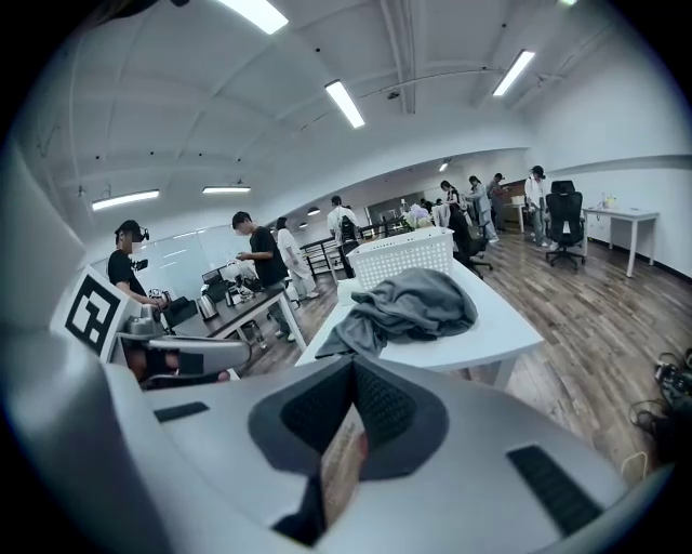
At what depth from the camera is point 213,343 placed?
0.376 feet

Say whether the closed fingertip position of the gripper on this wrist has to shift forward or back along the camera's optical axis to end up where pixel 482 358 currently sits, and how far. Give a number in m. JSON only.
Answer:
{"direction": "forward", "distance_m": 0.146}

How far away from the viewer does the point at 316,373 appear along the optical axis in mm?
76

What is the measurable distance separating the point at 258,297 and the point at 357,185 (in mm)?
3904

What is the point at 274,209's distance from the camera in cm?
460.1

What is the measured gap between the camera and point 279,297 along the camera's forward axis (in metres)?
1.38

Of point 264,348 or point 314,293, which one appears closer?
point 264,348

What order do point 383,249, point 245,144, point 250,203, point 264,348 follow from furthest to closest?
1. point 250,203
2. point 245,144
3. point 264,348
4. point 383,249

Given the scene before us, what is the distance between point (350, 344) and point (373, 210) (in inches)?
196.99

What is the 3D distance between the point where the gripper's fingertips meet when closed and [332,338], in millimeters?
317

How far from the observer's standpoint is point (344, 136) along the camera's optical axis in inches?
130.56

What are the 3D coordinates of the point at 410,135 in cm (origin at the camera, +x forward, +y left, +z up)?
(304.1, -139.3, 333.1)

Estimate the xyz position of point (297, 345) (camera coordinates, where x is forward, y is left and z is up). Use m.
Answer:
(1.817, 0.642, -0.833)

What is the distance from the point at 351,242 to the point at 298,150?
338.4cm

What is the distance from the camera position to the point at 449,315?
0.33 meters

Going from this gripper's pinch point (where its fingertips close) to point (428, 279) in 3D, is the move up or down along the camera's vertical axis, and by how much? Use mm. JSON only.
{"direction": "up", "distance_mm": 45}

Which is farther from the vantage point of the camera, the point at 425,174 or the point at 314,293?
the point at 425,174

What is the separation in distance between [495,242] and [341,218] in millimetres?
3488

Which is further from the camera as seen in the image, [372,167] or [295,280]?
[372,167]

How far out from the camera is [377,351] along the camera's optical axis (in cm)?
36.0

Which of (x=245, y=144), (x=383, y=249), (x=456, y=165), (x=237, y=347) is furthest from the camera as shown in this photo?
(x=456, y=165)

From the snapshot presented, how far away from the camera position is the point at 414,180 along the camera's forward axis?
414.1cm

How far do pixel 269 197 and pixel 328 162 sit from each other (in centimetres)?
210.1

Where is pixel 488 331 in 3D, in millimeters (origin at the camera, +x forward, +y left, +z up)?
(303, -317, -129)

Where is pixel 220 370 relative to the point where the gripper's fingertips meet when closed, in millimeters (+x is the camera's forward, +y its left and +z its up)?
(7, 114, -34)

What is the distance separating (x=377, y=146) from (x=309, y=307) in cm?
399.8

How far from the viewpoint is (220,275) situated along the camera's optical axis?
110.44 inches
